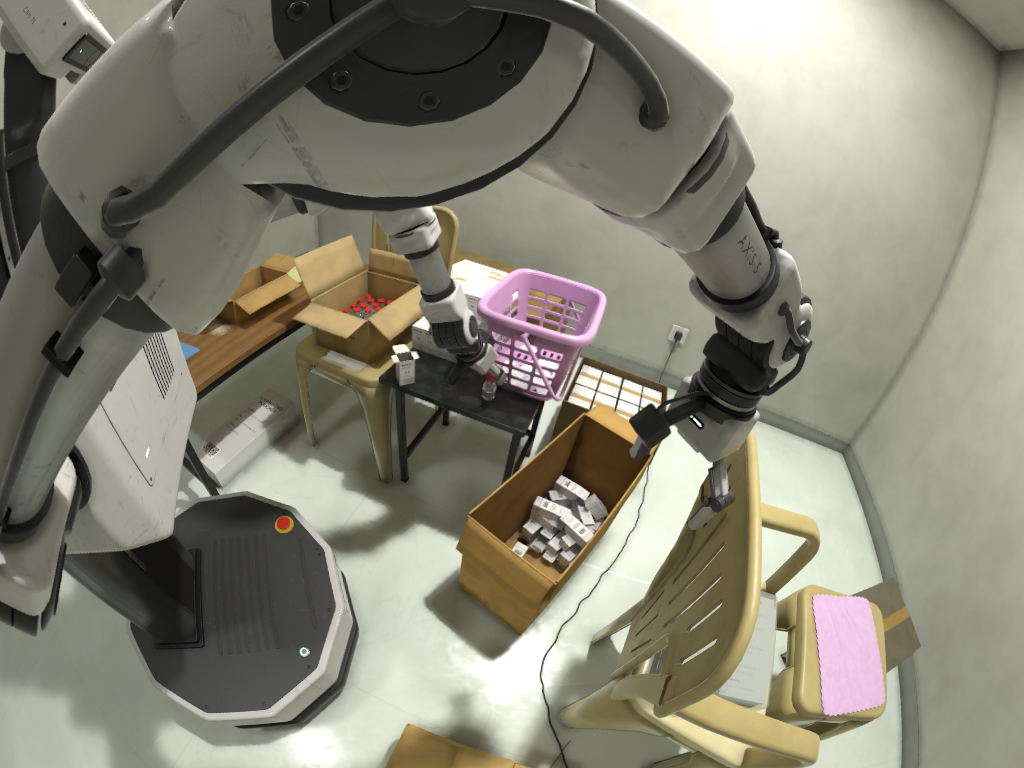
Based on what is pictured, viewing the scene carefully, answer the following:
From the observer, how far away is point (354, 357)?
3.303 ft

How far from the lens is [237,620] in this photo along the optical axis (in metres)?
0.534

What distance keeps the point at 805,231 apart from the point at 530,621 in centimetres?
179.5

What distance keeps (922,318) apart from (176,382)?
8.708ft

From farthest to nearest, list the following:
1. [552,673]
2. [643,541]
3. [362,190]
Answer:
1. [643,541]
2. [552,673]
3. [362,190]

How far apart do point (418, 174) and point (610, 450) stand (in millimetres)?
1030

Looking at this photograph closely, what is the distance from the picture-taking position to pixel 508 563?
692 mm

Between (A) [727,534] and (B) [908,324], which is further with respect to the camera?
(B) [908,324]

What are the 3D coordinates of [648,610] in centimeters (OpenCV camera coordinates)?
(24.1, 40.0, 57.3)

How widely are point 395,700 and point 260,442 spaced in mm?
944

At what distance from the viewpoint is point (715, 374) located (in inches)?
11.84

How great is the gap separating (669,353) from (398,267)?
4.405 ft

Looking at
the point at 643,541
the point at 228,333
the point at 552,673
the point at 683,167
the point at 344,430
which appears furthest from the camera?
the point at 344,430

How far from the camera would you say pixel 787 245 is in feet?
4.326

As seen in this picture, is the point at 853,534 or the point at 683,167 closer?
the point at 683,167

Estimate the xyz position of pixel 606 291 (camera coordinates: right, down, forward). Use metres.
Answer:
(0.447, -0.438, 1.758)

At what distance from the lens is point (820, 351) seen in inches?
58.51

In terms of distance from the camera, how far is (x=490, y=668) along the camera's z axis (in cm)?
78.1

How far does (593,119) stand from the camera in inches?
3.37

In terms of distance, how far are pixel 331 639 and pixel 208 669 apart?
0.927 ft

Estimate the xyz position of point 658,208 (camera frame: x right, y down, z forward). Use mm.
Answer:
(50, -60, 116)

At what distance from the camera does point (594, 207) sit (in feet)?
5.117
